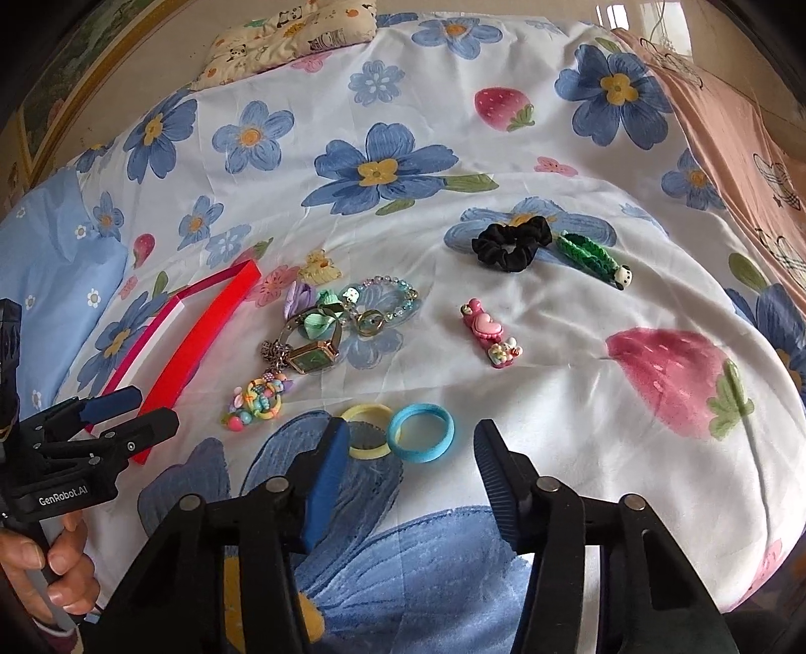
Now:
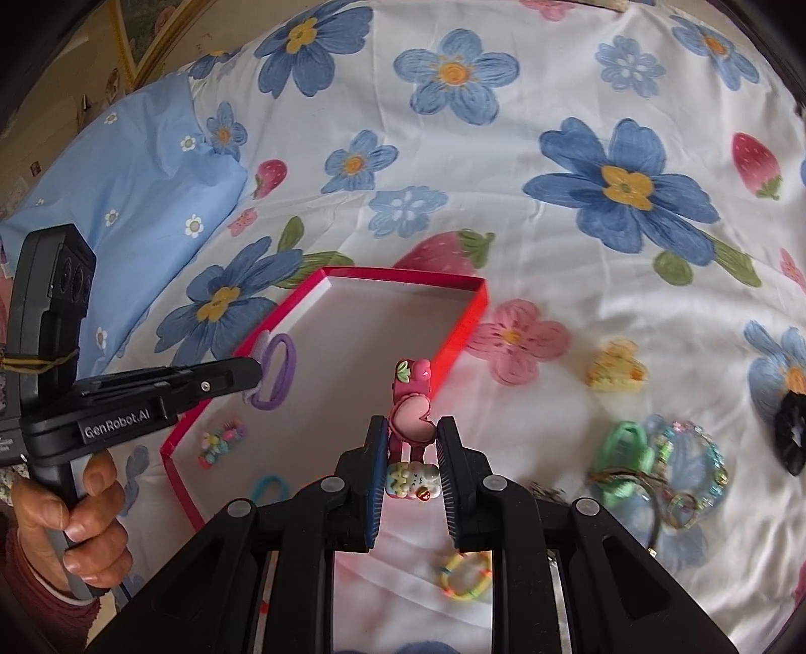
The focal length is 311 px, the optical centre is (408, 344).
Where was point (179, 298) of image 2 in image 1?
[90, 352]
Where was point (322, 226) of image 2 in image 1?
[178, 272]
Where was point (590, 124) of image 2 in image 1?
[347, 139]
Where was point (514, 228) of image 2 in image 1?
[286, 229]
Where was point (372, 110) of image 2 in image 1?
[203, 180]
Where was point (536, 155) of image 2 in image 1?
[313, 177]
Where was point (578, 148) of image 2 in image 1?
[343, 160]
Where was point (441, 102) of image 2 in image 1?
[244, 161]
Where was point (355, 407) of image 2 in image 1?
hidden
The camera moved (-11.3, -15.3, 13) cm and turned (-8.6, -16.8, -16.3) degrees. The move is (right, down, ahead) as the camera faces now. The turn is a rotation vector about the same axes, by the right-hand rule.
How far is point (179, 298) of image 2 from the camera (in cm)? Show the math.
Match in image 1: (90, 352)
Lens distortion: too large to triangulate
Depth by eye ≈ 45.1 cm
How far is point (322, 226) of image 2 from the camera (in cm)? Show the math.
Match in image 1: (178, 272)
Lens distortion: too large to triangulate
Depth by eye ≈ 44.1 cm
